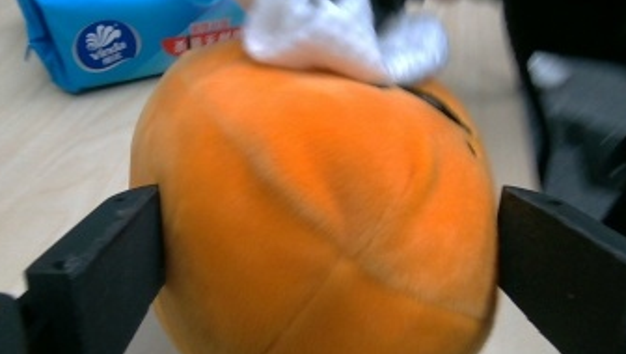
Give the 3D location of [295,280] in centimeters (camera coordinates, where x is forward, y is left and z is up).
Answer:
(7.0, 0.3, -1.8)

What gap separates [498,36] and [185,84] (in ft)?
1.096

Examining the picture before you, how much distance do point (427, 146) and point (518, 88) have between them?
26.0 cm

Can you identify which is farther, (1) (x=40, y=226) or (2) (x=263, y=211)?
(1) (x=40, y=226)

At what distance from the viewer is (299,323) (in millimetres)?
71

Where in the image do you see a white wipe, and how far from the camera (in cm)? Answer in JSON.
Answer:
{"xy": [317, 19], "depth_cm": 8.9}

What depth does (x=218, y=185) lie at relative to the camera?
0.244 ft

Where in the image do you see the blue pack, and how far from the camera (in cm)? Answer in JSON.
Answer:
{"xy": [112, 19], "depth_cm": 21.9}

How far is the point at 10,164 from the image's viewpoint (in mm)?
203

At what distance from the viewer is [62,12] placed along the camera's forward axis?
0.680 feet

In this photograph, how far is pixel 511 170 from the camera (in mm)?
241

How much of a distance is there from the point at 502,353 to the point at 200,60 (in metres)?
0.162

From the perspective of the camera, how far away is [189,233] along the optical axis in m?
0.078

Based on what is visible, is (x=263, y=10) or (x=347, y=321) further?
(x=263, y=10)

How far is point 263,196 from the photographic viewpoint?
71 mm

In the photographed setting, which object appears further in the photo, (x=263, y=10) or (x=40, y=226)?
(x=40, y=226)

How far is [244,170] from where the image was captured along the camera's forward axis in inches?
2.85

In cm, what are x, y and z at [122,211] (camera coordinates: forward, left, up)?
(7.4, 3.6, -0.6)

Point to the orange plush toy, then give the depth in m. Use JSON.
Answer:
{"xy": [317, 226], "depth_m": 0.069}

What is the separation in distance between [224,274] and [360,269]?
25mm
